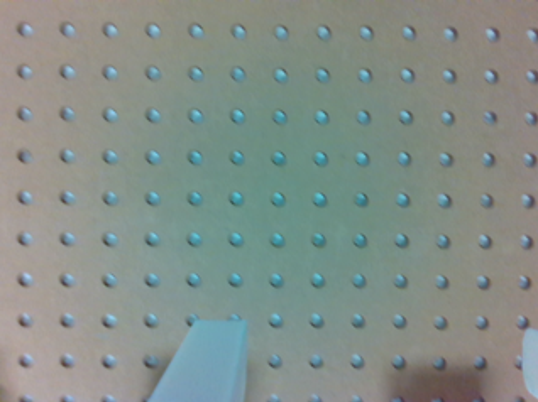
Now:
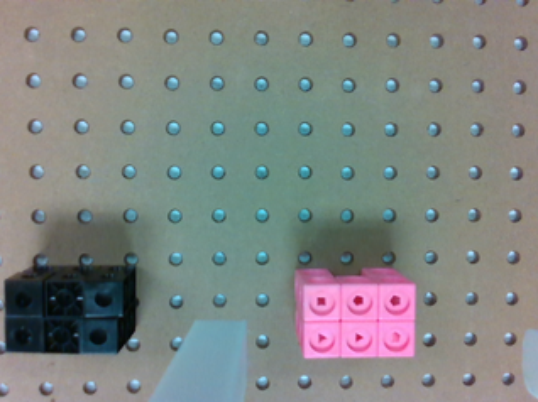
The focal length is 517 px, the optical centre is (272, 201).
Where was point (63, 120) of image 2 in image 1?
[178, 276]
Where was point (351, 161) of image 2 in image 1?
[445, 313]
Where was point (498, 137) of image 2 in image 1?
out of view
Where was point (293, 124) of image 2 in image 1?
[390, 278]
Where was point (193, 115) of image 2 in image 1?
[296, 270]
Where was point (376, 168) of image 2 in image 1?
[469, 320]
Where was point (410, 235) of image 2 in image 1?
[502, 384]
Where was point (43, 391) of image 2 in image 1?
out of view
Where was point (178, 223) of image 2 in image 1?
[280, 371]
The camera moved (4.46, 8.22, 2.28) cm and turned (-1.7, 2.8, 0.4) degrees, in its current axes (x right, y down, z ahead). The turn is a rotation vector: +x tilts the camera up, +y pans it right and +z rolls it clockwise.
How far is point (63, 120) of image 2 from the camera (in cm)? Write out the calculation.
Same point in image 1: (178, 276)
Lens distortion: small
Corrected for the turn = (178, 276) rotated by (1.7, -2.8, -0.4) degrees = (153, 262)
Disparity in y = 262 − 120 = 142 px
Pixels from centre = 262 − 201 = 61 px
Depth = (focal length × move down − pixels from centre × move ahead) ÷ disparity = (517 × 8.22 − 61 × 2.28) ÷ 142 = (4249.74 − 139.08) ÷ 142 = 4110.66 ÷ 142 = 28.9 cm
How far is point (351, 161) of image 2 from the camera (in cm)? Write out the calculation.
Same point in image 1: (445, 313)
Lens distortion: small
Corrected for the turn = (445, 313) rotated by (1.7, -2.8, -0.4) degrees = (417, 294)
Disparity in y = 294 − 161 = 133 px
Pixels from centre = 294 − 201 = 93 px
Depth = (focal length × move down − pixels from centre × move ahead) ÷ disparity = (517 × 8.22 − 93 × 2.28) ÷ 133 = (4249.74 − 212.04) ÷ 133 = 4037.7 ÷ 133 = 30.4 cm
